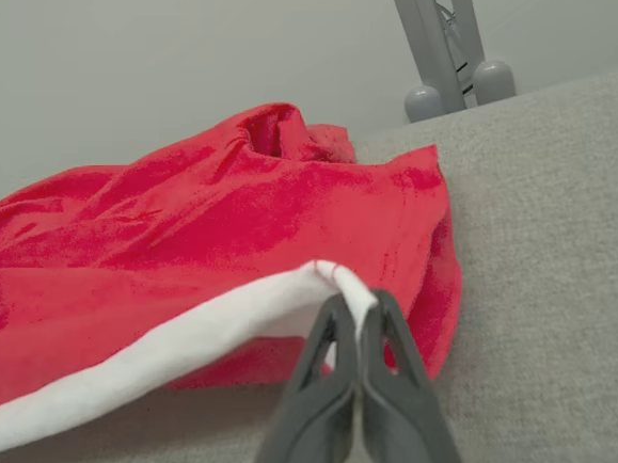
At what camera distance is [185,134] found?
63.8cm

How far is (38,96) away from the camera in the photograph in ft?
2.096

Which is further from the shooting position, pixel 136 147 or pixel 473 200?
pixel 136 147

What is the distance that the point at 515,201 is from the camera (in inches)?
7.67

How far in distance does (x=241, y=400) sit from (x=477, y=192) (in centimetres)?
12.0

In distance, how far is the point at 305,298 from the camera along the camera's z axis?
0.417 ft

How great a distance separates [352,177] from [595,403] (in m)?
0.112

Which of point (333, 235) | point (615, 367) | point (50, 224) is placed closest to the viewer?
point (615, 367)

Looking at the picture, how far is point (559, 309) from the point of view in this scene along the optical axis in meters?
0.150

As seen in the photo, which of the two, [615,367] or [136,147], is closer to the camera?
[615,367]

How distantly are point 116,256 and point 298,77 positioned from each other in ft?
1.278

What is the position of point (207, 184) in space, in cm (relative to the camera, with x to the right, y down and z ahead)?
(-4.3, -2.0, 22.9)

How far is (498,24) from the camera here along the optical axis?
0.495 meters

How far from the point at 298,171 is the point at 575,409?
0.415 feet

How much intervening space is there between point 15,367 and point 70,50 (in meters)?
0.501

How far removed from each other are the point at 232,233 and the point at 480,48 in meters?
0.406

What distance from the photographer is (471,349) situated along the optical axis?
6.02 inches

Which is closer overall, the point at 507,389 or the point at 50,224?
the point at 507,389

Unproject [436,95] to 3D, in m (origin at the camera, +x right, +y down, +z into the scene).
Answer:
(0.131, -0.141, 0.542)

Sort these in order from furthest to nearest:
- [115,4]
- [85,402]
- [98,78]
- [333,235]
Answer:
[98,78]
[115,4]
[333,235]
[85,402]

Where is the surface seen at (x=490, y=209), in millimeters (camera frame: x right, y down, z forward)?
(69, -9, 197)

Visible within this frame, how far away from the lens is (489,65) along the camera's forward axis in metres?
0.519

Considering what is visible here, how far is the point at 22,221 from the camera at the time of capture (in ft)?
0.910
